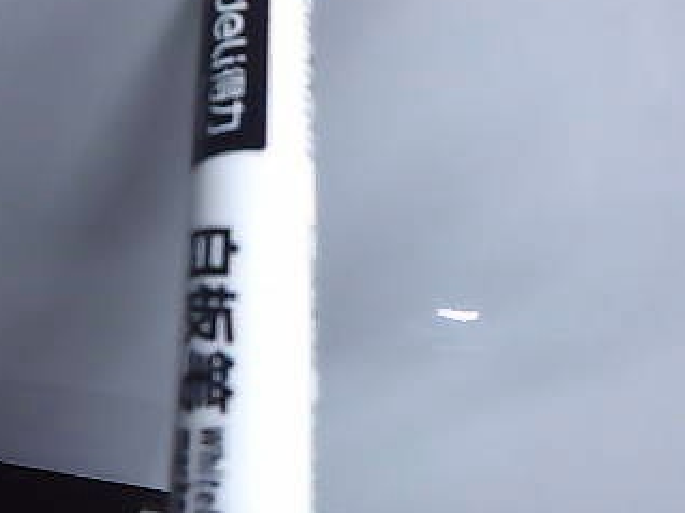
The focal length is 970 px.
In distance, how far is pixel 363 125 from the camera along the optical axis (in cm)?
18.9

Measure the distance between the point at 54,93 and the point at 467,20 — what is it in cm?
9.2

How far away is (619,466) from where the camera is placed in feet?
0.878

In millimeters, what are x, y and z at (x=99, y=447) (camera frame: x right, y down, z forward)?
(-87, 68, 354)

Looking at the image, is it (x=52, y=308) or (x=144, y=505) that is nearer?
(x=52, y=308)

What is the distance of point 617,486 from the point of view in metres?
0.277

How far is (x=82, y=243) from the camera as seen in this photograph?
0.818ft

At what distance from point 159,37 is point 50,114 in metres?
0.041

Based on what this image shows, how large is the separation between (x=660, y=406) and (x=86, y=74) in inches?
6.10

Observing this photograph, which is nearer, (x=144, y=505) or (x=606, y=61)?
(x=606, y=61)

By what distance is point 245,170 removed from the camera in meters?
0.113

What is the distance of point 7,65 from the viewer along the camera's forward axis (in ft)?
0.662

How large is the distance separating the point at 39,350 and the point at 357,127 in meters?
0.160

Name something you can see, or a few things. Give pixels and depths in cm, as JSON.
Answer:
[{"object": "pen", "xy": [239, 232], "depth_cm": 10.9}]

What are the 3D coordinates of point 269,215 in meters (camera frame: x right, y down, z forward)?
(-0.008, -0.005, 0.111)

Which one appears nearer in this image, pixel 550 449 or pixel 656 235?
pixel 656 235

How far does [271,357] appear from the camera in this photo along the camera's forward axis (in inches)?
4.08

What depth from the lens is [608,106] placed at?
171 millimetres
